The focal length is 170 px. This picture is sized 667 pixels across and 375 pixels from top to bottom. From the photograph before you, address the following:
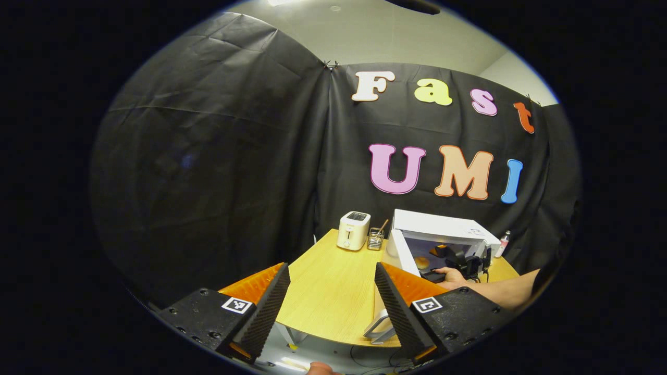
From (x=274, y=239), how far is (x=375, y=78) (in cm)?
121.3

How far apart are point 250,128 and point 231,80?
24.7cm

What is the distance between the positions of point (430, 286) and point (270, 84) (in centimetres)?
84.1

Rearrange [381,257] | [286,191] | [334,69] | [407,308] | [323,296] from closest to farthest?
1. [407,308]
2. [323,296]
3. [381,257]
4. [286,191]
5. [334,69]

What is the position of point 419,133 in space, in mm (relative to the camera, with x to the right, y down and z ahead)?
(461, -348, 761)

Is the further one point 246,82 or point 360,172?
point 360,172

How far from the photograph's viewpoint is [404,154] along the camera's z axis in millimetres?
810

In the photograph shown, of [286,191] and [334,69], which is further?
[334,69]

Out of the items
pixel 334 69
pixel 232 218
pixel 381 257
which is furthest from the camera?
pixel 334 69

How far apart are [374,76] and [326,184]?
0.87 m

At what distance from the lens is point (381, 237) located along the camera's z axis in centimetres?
75.0

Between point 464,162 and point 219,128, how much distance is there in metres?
1.10

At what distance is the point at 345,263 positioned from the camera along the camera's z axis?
1.983ft

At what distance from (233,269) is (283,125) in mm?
745

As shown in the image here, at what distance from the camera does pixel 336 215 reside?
100.7 cm

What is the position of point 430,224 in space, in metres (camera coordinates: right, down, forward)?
(0.339, 0.132, 0.498)

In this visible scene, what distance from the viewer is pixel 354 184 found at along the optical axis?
0.94 meters

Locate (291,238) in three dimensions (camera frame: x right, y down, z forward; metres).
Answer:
(-0.228, 0.295, 0.855)

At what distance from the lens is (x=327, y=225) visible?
100.1 cm

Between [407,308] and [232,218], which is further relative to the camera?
[232,218]

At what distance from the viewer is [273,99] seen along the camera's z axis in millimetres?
596

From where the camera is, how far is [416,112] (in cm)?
74.9

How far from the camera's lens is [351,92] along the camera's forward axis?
888 millimetres
